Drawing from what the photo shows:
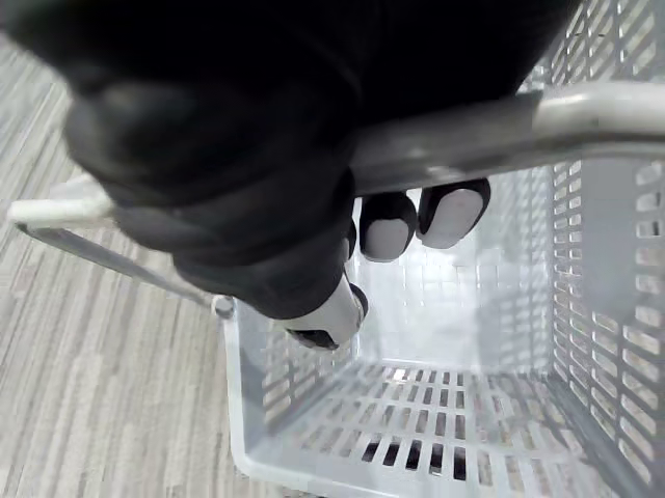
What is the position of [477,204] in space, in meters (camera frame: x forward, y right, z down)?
(0.094, 0.046, -0.017)

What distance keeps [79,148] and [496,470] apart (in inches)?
10.60

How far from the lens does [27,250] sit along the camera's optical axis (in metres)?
0.862

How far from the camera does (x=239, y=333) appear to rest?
241 millimetres

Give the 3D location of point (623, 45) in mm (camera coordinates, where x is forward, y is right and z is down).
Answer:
(170, 168, -122)

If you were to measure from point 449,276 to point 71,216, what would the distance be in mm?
319

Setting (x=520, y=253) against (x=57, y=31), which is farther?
(x=520, y=253)

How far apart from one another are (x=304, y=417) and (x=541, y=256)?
0.859 ft

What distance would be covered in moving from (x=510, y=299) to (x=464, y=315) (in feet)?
0.156

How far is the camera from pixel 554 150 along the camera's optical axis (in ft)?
0.201

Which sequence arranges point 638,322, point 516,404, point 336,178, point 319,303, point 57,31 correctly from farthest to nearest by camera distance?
point 516,404 → point 638,322 → point 319,303 → point 336,178 → point 57,31

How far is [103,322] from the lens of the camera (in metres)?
0.705

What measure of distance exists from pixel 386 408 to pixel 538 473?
0.119m

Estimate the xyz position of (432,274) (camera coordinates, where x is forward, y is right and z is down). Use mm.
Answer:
(339, 117, 15)

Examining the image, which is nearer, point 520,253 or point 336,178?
point 336,178

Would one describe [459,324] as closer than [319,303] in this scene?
No

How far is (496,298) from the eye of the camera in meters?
0.329

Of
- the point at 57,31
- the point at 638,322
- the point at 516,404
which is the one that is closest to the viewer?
the point at 57,31

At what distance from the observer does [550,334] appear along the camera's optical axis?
310mm

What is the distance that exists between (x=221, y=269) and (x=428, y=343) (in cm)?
33.0

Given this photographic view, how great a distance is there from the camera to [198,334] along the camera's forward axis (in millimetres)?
635

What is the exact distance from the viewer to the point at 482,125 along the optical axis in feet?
0.209

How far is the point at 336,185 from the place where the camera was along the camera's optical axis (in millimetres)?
64
